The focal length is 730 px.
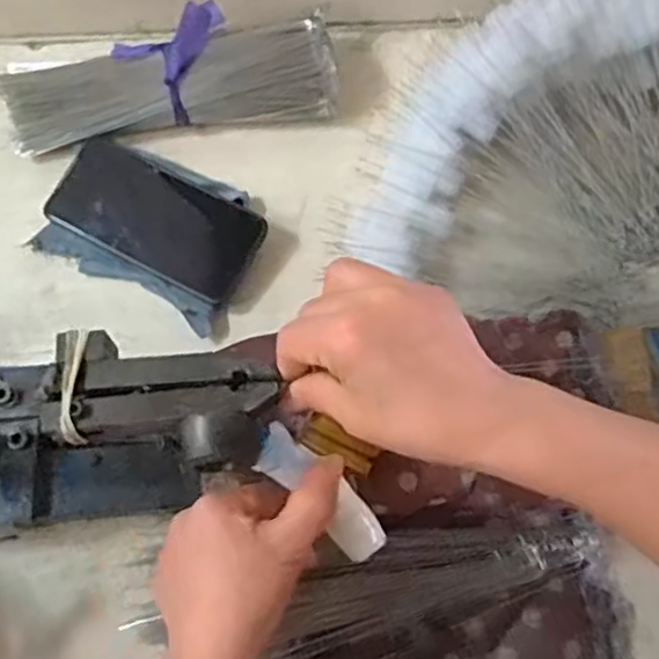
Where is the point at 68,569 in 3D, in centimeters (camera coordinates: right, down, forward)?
(-17.5, 16.1, 48.2)

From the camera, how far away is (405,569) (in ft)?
1.56

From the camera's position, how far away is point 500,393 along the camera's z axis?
316mm

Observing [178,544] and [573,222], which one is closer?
[178,544]

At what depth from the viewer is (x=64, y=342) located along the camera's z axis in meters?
0.37

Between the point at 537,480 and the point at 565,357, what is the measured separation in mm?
189

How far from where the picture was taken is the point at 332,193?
577mm

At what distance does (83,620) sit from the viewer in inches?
18.41

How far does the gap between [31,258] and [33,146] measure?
0.10 meters

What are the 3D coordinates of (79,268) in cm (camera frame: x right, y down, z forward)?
(-19.2, -4.7, 55.6)

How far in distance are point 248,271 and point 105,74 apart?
189mm

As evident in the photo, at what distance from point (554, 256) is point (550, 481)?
0.30 meters

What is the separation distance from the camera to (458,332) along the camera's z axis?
331 mm

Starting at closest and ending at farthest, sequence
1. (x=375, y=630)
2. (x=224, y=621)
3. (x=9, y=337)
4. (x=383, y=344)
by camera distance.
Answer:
(x=383, y=344)
(x=224, y=621)
(x=375, y=630)
(x=9, y=337)

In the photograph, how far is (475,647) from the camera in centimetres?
46.2

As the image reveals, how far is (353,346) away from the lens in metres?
0.32

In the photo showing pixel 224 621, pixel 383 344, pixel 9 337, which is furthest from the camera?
pixel 9 337

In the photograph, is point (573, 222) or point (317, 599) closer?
point (317, 599)

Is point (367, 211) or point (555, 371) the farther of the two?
point (367, 211)

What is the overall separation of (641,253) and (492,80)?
0.583 feet

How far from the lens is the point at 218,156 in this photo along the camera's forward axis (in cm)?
59.9

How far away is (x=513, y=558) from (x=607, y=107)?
356 mm

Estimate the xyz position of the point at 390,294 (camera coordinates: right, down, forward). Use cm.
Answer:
(2.8, -1.6, 32.8)
